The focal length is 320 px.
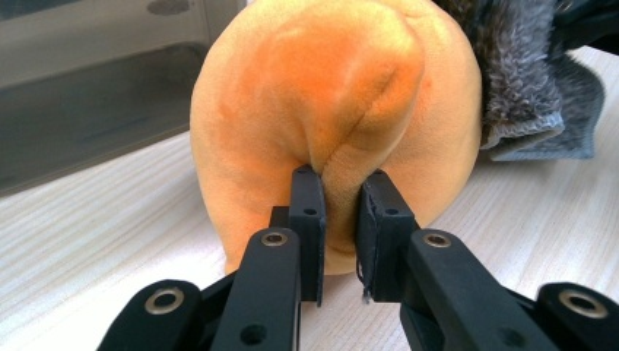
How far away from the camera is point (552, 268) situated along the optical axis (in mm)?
166

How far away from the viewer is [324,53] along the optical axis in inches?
3.32

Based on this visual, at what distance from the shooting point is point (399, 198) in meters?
0.08

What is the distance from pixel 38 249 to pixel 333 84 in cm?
17.8

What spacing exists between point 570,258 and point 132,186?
25.3cm

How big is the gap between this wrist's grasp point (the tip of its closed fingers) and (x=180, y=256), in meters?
0.10

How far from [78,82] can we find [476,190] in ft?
1.02

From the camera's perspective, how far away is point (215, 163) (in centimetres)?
10.7

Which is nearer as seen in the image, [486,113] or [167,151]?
[486,113]

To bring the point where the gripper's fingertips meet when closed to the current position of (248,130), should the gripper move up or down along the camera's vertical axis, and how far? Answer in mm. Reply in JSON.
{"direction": "up", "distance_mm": 21}

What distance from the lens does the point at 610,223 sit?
0.19 metres

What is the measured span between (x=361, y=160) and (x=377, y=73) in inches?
0.94

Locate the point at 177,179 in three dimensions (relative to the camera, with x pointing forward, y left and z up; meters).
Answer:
(0.196, 0.082, -0.002)

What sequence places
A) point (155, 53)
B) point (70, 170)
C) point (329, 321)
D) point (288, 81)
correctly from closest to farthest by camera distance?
point (288, 81), point (329, 321), point (70, 170), point (155, 53)

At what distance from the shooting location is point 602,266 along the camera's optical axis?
16.8 cm

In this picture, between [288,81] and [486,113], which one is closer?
[288,81]

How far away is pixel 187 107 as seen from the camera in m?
0.24

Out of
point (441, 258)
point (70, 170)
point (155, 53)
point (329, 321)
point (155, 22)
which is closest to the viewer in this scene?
point (441, 258)

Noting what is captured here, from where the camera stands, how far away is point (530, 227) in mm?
183

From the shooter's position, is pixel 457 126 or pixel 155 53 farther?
pixel 155 53

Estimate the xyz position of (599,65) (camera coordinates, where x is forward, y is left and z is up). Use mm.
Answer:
(300, -276, 105)

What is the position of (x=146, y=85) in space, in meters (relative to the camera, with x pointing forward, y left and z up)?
(0.256, 0.132, 0.073)

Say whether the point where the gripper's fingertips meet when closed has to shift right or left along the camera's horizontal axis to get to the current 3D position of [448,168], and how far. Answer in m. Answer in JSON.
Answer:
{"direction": "right", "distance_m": 0.041}

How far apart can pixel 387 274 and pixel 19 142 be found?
0.25m

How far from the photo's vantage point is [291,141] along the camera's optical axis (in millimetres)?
95

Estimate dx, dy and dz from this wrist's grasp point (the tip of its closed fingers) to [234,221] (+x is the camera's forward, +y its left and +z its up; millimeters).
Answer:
(0, 37, -9)

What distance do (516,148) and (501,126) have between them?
0.092 ft
